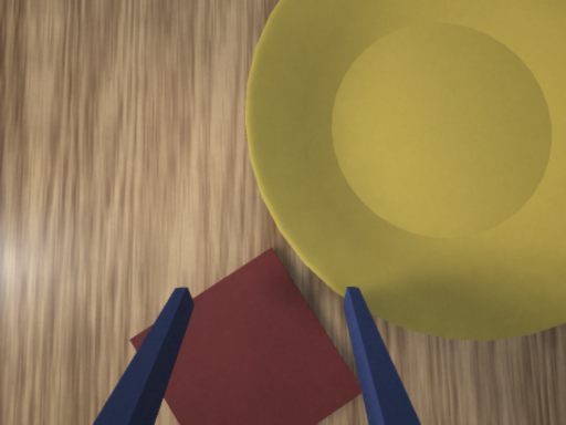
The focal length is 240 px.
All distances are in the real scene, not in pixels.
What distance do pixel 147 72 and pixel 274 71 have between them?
0.294 feet

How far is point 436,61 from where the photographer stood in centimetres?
15.6

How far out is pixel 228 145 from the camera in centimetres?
15.6

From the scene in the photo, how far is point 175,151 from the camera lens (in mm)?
155

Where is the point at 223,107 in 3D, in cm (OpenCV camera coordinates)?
(-3.9, -7.0, 15.7)

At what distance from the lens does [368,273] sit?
0.133 m

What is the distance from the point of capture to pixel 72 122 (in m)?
0.156

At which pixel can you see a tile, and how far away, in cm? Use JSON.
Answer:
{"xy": [255, 354], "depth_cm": 14.5}

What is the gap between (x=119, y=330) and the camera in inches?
5.83

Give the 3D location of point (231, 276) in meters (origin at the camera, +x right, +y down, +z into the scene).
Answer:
(-0.032, 0.040, 0.148)

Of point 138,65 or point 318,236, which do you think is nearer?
point 318,236

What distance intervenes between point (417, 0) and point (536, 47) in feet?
0.272

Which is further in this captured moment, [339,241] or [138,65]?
[138,65]

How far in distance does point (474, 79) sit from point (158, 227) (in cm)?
22.8

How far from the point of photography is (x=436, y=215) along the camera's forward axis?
0.489 feet

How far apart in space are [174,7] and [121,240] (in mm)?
162

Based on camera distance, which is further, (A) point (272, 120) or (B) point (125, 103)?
(B) point (125, 103)

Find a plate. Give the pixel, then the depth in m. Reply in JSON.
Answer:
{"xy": [420, 156], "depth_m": 0.151}

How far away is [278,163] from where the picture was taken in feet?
0.444
